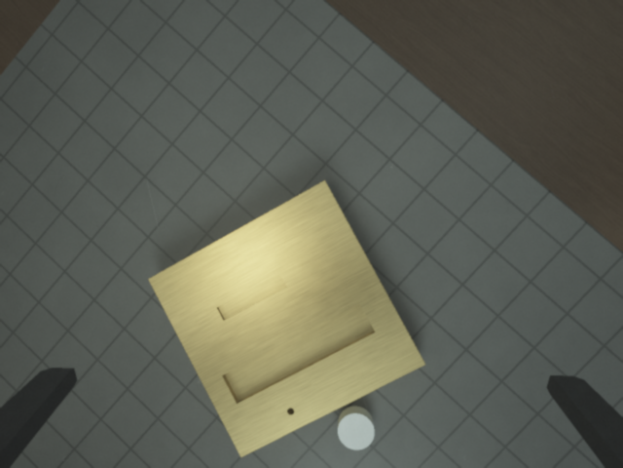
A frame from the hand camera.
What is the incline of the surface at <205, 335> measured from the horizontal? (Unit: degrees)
0 degrees

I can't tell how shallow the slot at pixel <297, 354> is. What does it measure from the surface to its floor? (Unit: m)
0.005 m

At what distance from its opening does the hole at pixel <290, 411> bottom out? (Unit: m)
0.008 m

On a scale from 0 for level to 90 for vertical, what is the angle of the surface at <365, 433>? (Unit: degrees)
0 degrees

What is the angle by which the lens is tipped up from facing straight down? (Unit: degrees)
5 degrees

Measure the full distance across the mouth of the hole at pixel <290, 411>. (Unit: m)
0.005 m

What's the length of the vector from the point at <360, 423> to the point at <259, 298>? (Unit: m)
0.115 m

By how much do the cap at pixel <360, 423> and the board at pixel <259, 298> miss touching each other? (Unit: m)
0.009 m

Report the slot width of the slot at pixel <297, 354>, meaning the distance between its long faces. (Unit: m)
0.023 m

